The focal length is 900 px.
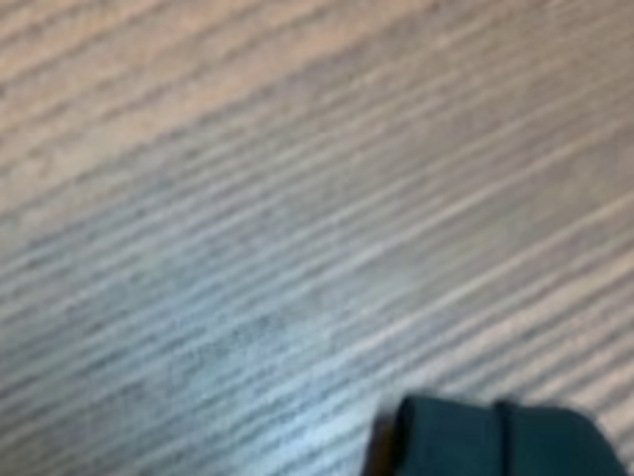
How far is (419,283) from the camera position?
16.2 centimetres

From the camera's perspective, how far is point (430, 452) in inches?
5.71

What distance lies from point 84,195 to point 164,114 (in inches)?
0.84

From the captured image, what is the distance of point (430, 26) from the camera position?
0.590ft

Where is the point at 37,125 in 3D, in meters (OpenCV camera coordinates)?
(-0.051, -0.021, 0.160)

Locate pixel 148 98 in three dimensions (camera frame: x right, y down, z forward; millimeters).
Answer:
(-32, -26, 165)

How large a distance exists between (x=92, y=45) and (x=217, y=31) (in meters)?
0.024

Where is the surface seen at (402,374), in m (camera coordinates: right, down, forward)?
(0.014, 0.023, 0.156)

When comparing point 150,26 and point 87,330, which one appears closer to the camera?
point 87,330

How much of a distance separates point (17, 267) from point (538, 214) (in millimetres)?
93

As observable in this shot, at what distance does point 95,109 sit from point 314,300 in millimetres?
53

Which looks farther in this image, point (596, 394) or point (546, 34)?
point (546, 34)

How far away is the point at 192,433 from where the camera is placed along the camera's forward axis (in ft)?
0.481

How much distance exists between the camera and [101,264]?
153 millimetres

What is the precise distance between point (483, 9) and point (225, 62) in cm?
5.2

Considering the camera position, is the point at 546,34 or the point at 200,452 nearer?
the point at 200,452

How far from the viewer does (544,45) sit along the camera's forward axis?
182 mm

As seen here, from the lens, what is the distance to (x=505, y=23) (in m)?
0.182

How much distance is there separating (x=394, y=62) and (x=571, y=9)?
3.8cm

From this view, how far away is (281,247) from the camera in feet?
0.524

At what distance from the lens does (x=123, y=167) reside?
16.0 centimetres
